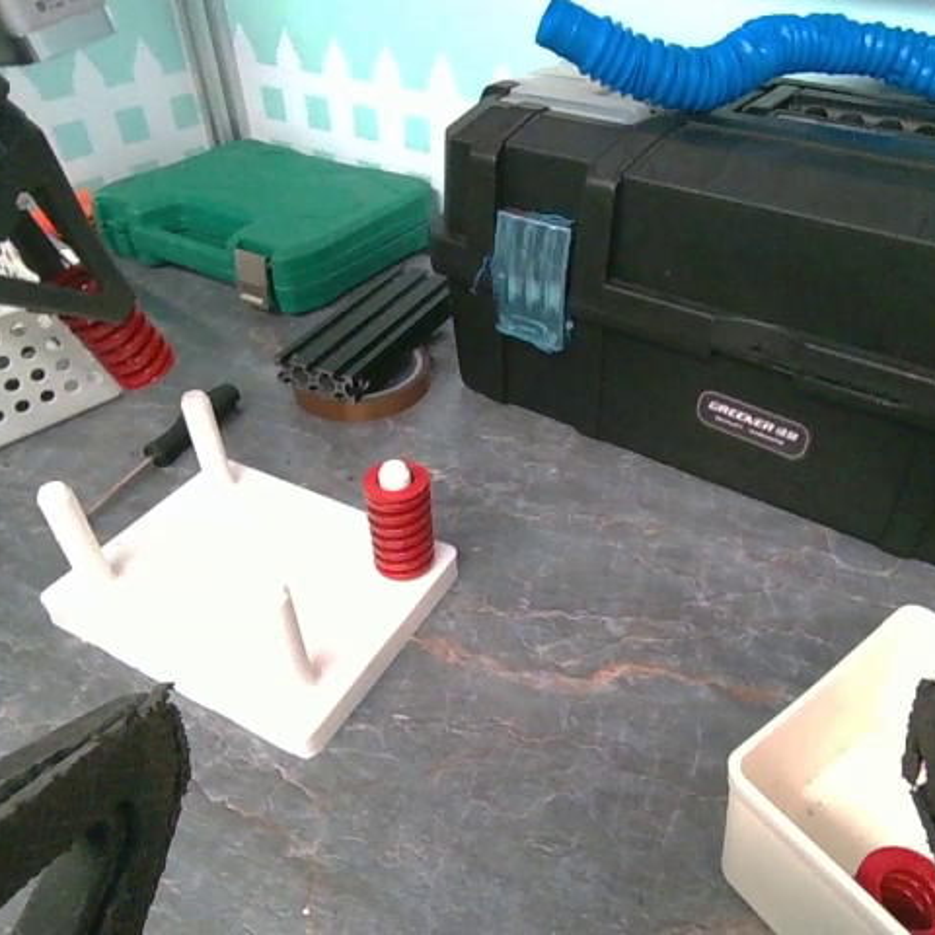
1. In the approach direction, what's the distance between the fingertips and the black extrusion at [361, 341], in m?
about 0.412m
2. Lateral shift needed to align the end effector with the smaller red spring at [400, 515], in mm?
left by 55mm
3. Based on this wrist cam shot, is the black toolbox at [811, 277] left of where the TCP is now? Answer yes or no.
no
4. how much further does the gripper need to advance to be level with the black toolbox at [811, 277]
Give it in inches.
about 10.8in
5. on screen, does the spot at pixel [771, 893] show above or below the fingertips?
below
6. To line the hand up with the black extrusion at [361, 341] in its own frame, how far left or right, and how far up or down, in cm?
left by 10.7cm and down by 7.3cm
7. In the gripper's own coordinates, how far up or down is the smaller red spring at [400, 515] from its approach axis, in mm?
down by 96mm
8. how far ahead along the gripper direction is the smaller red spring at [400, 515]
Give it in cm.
about 22.6cm
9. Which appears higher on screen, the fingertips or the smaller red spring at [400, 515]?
the smaller red spring at [400, 515]
